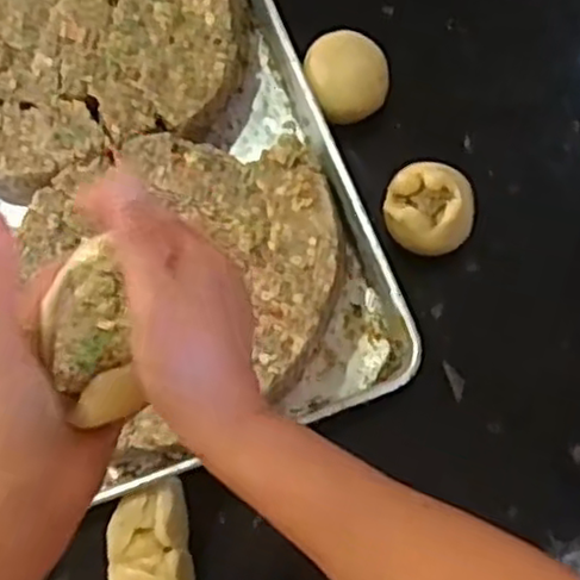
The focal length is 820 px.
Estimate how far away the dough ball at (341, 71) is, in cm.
71.8
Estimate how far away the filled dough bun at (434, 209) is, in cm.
67.9
